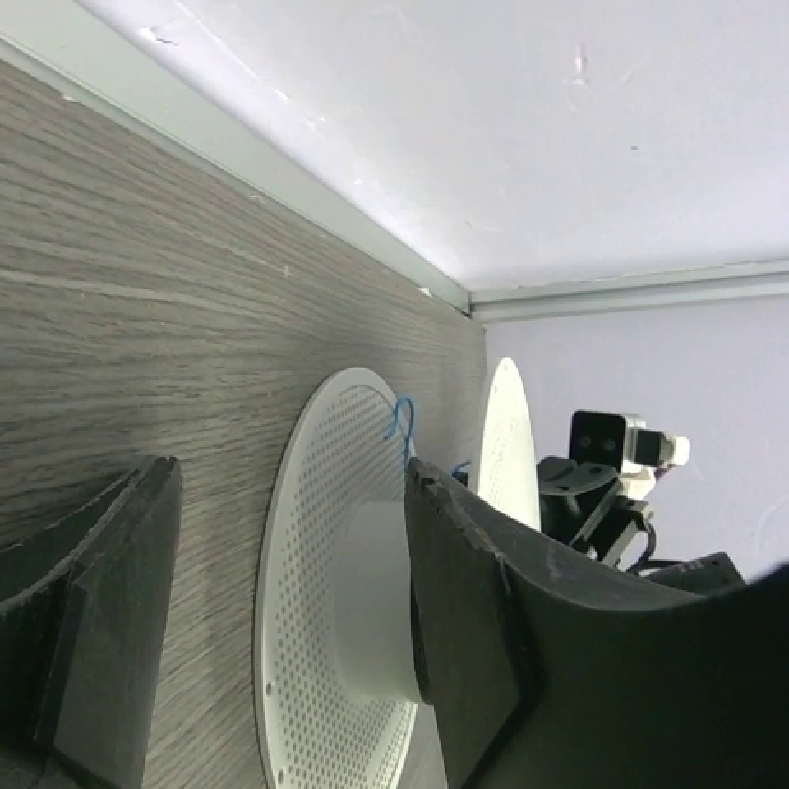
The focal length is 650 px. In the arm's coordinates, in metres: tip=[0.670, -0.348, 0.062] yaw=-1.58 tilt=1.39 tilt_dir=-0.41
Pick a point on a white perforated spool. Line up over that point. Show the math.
White perforated spool: at (326, 735)
Where the gripper would land: (179, 484)
Offset right in the image ≈ 0.102 m
Offset up in the image ≈ -0.079 m
Image right, in the arm's axes = (cos(yaw), sin(yaw)) = (cos(-1.58), sin(-1.58)) = (-0.009, -1.000)
Image up, in the arm's axes = (-sin(yaw), cos(yaw)) = (1.000, -0.009)
Move = offset right · image right + offset up · image up = 0.102 · (-0.009, -1.000) + (-0.079) · (1.000, -0.009) = (-0.080, -0.101) m
Goal = tip + move = (0.670, -0.348) + (-0.080, -0.101) = (0.590, -0.449) m
Distance to move = √((-0.080)² + (-0.101)²) = 0.129 m
Lined up before moving (within 0.02 m)? 0.129 ≥ 0.02, so no
